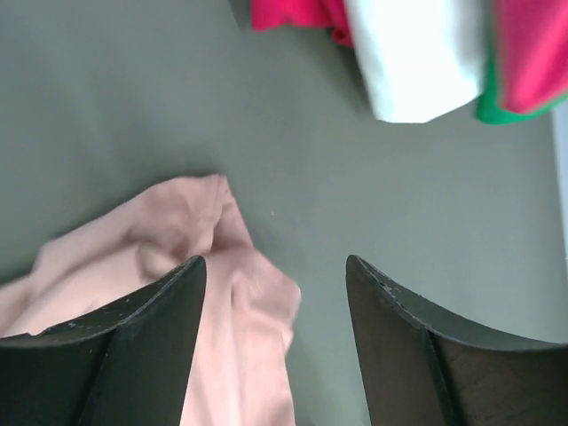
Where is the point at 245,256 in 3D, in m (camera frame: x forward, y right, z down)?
(0.228, -0.025, 0.026)

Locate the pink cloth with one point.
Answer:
(177, 256)

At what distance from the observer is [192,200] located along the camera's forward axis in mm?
199

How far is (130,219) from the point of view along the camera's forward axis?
18.9 cm

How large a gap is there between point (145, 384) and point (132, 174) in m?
0.148

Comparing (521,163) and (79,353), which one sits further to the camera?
(521,163)

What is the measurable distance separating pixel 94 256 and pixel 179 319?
0.323 feet

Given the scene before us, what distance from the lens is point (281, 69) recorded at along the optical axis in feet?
0.734

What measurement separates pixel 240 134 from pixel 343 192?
0.085 meters

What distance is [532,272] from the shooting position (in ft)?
1.126

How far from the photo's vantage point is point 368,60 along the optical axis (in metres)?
0.196

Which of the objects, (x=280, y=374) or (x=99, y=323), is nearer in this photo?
(x=99, y=323)

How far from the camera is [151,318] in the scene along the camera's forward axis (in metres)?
0.086

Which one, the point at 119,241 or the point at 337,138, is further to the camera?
the point at 337,138

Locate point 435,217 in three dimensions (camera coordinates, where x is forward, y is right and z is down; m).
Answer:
(0.288, 0.126, 0.002)

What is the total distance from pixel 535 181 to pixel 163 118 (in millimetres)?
331

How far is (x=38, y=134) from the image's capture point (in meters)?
0.185

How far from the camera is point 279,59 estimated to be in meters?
0.222
